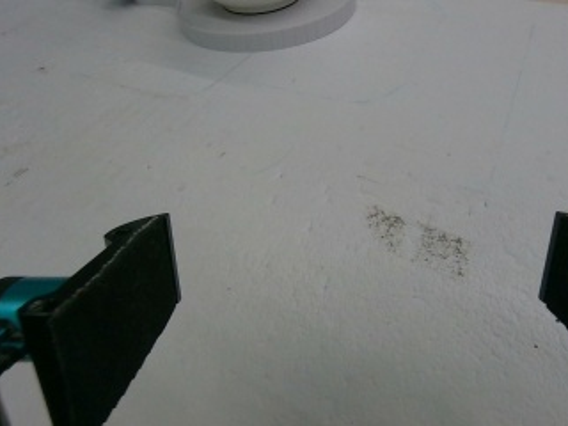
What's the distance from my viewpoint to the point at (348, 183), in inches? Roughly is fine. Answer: 8
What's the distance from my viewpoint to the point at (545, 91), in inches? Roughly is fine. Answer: 9
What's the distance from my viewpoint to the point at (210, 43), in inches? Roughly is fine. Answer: 13
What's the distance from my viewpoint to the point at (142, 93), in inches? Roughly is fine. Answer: 12
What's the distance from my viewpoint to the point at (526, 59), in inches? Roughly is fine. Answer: 10
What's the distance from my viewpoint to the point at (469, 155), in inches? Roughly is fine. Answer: 8
